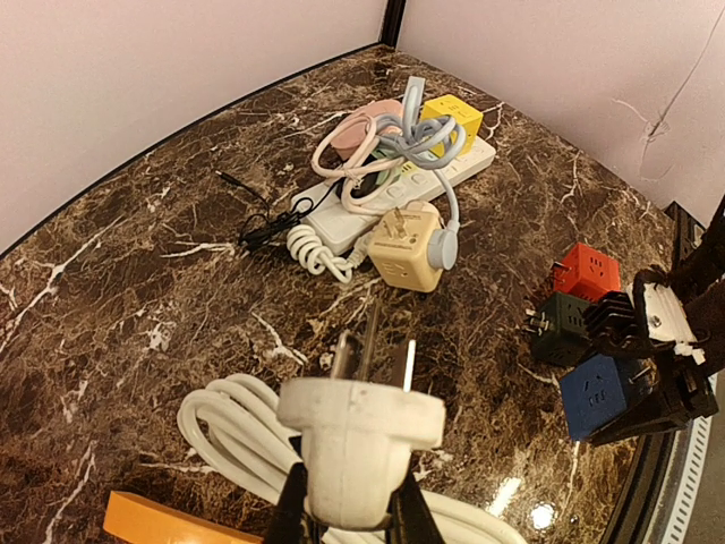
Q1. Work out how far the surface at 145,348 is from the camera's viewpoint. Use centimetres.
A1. Roughly 32.2cm.

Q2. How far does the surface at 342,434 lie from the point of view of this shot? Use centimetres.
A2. Somewhere near 6.0cm.

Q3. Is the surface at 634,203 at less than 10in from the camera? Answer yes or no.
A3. no

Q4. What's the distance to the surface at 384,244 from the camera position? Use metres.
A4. 0.349m, roughly.

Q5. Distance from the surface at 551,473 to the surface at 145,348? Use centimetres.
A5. I'd say 39.7cm.

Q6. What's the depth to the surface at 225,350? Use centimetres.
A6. Maybe 33.4cm.

